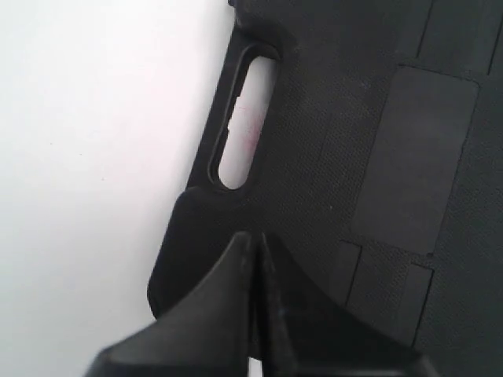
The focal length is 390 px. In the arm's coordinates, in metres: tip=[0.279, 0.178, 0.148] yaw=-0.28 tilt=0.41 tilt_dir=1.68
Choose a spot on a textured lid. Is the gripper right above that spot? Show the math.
Textured lid: pixel (353, 158)
Going straight down, the gripper lands at: (279, 235)
Offset right in the picture: about 0.041 m
Offset up in the picture: about 0.045 m
Picture right, in the arm's axes = (cos(yaw), sin(yaw)) = (cos(-0.28), sin(-0.28)) = (0.961, -0.276)
Picture up, in the arm's axes = (-sin(yaw), cos(yaw)) = (0.276, 0.961)
Move = offset right * picture right + offset up * picture up = 0.041 * (0.961, -0.276) + 0.045 * (0.276, 0.961) = (0.052, 0.032) m
New position = tip + move = (0.279, 0.178) + (0.052, 0.032) = (0.331, 0.210) m
Distance to move = sqrt(0.052^2 + 0.032^2) = 0.061 m
Lined up (within 0.02 m)? 0.061 >= 0.02, so no
